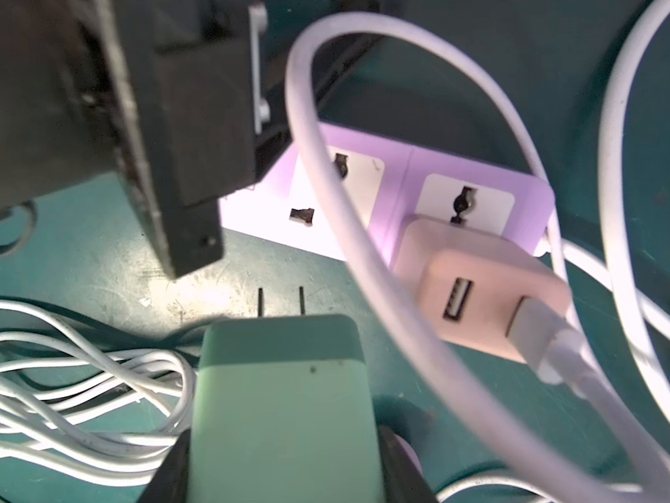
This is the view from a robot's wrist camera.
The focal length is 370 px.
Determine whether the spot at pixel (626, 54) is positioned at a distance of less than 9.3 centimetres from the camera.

No

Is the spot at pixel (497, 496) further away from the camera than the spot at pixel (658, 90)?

Yes

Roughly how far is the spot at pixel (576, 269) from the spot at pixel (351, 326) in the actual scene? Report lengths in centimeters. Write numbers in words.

Fifteen centimetres

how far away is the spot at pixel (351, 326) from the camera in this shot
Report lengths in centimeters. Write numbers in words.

Nine centimetres

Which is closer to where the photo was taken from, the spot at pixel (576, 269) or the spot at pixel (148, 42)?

The spot at pixel (148, 42)

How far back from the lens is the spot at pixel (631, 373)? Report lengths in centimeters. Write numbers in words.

Twenty-one centimetres

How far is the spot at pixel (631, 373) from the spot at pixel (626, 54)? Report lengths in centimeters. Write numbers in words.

Fourteen centimetres

